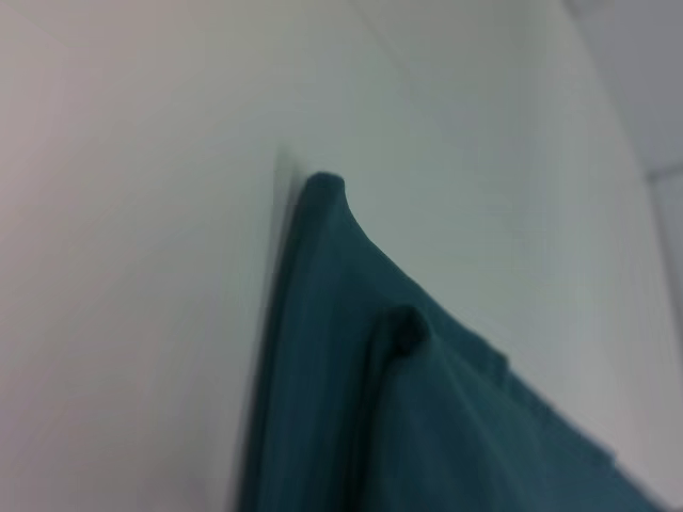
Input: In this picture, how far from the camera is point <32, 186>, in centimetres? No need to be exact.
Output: 17 cm.
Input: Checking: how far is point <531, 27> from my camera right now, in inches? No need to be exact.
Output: About 29 in.
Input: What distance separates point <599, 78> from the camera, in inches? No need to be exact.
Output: Depth: 40 in.
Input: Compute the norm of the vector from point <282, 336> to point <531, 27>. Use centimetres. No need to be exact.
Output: Estimated: 61 cm.
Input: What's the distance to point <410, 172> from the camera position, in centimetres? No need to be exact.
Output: Close to 37 cm.
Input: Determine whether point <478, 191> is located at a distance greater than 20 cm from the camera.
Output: Yes
